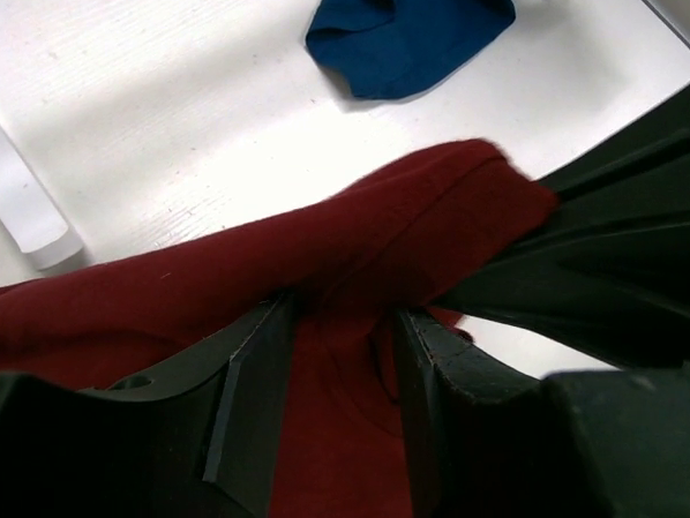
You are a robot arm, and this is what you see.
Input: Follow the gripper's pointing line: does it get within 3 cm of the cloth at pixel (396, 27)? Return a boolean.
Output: false
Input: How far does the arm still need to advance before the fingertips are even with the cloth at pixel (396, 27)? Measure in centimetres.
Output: Close to 30.5 cm.
